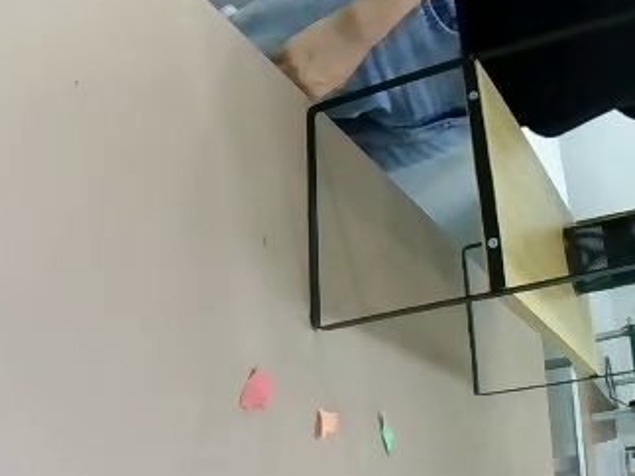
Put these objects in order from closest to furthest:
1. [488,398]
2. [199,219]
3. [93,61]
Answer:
1. [93,61]
2. [199,219]
3. [488,398]

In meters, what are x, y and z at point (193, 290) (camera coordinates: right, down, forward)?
(-0.079, 0.032, 0.450)

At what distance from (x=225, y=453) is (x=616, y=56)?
59.7 cm

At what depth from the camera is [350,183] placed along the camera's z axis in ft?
2.263

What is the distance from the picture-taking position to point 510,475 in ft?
3.058

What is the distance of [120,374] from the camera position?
1.240 feet

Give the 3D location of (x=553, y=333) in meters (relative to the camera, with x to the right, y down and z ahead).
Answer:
(0.213, 0.084, 0.615)

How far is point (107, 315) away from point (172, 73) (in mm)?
186

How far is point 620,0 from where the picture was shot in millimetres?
674

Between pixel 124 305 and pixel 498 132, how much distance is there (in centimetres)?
34.3

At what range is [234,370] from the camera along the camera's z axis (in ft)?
1.529

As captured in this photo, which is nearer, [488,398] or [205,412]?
[205,412]

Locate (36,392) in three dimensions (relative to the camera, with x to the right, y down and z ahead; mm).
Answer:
(-139, 73, 325)

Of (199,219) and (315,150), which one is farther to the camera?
(315,150)

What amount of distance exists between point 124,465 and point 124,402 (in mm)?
35

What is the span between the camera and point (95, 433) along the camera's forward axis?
0.351 m

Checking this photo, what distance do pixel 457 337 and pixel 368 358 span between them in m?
0.249

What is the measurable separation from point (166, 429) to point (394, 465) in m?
0.301

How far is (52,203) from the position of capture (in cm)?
36.4

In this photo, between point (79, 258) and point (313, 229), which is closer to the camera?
point (79, 258)

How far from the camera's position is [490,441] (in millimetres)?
888

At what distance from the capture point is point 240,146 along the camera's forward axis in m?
0.537

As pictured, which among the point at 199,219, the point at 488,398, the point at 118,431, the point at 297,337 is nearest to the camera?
the point at 118,431
